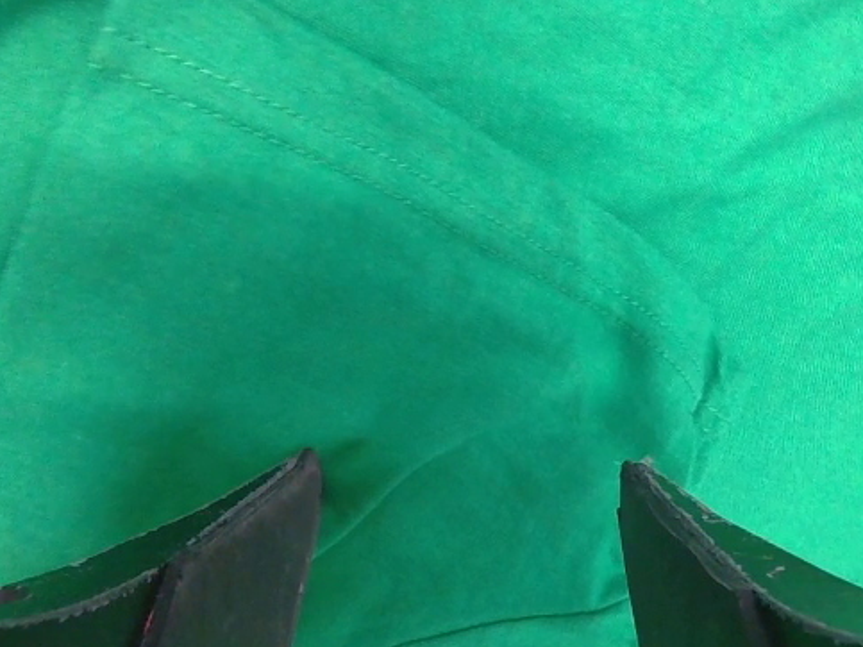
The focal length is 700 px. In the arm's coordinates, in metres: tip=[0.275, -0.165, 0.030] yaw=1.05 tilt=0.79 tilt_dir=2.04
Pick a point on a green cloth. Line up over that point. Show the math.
Green cloth: pixel (486, 229)
Spot straight below the gripper: (432, 449)
Offset right in the picture ≈ 0.013 m
Offset up in the picture ≈ 0.050 m
Picture right, in the arm's axes = (cos(yaw), sin(yaw)) = (cos(1.05), sin(1.05)) = (0.498, 0.867)
Picture up, in the arm's axes = (-sin(yaw), cos(yaw)) = (-0.867, 0.498)
Move = offset right × picture right + offset up × picture up = 0.013 × (0.498, 0.867) + 0.050 × (-0.867, 0.498) = (-0.037, 0.036) m
Goal = tip + move = (0.275, -0.165) + (-0.037, 0.036) = (0.238, -0.129) m
Length of the move = √((-0.037)² + 0.036²) = 0.052 m
Already lined up (within 0.02 m)? 0.052 ≥ 0.02, so no
